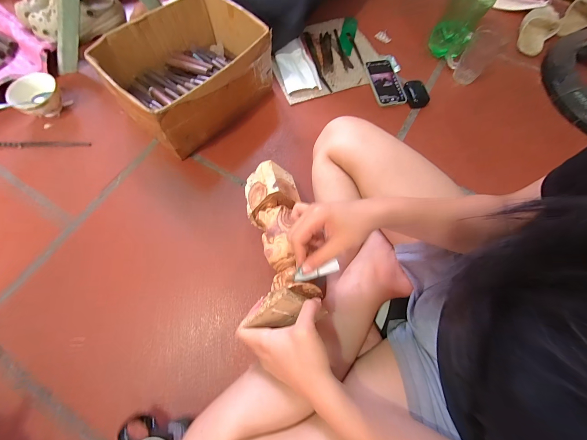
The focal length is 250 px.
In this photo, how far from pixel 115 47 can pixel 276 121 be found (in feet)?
1.282

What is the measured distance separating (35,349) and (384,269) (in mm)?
647

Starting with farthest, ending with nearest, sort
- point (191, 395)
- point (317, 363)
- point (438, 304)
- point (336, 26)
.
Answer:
1. point (336, 26)
2. point (191, 395)
3. point (438, 304)
4. point (317, 363)

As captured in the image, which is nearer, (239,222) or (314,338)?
(314,338)

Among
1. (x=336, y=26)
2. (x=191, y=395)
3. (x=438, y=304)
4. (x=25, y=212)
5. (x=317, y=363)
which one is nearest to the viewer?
(x=317, y=363)

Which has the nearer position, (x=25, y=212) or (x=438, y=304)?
(x=438, y=304)

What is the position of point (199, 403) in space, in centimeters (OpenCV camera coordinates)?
(-15.7, 30.6, 42.4)

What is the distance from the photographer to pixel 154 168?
0.578 meters

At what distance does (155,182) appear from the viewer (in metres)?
0.564

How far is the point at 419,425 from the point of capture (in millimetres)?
298

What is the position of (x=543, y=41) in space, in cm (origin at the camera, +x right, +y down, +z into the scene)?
(80.2, -57.2, 81.9)

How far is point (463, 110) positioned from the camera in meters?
0.722

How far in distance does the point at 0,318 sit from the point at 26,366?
110 mm

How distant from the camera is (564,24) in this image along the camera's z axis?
845 millimetres

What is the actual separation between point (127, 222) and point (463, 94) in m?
0.947

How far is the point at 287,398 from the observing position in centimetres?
30.6

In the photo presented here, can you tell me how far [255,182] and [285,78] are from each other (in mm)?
393

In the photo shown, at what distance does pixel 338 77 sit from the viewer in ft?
2.381

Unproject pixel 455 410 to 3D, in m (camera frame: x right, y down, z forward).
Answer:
(0.197, 0.232, 0.311)

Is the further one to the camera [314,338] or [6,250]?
[6,250]

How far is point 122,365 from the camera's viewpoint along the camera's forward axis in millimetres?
460

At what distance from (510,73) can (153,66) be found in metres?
1.024

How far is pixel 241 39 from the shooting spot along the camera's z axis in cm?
65.1
